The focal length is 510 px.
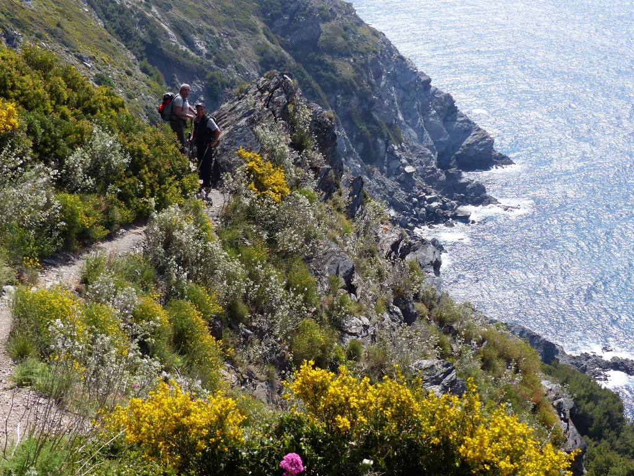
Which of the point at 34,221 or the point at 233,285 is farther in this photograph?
the point at 233,285

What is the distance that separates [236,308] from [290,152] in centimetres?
841

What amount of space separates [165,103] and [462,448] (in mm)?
11752

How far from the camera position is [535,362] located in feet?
56.8

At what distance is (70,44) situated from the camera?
69375 millimetres

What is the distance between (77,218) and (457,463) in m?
6.84

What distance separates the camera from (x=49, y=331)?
226 inches

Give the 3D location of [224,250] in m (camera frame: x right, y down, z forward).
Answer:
(-1.96, 0.26, 10.89)

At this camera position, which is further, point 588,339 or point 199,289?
point 588,339

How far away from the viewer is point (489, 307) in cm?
6738

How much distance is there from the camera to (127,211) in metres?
10.1

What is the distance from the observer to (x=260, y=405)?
6.72 meters

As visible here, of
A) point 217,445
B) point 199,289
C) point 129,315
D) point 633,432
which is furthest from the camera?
point 633,432

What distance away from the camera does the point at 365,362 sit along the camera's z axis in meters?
10.9

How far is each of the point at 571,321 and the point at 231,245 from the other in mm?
64603

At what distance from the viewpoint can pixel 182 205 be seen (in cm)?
1116

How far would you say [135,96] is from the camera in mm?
72688

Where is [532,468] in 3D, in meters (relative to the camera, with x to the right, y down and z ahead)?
(1.95, 2.09, 4.64)

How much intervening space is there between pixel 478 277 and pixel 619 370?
20824mm

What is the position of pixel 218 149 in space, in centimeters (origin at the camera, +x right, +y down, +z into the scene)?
(-280, -250, 1455)

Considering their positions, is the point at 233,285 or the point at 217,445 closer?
the point at 217,445

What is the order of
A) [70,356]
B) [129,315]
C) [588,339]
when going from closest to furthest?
[70,356], [129,315], [588,339]

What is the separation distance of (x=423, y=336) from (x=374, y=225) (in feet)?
19.0
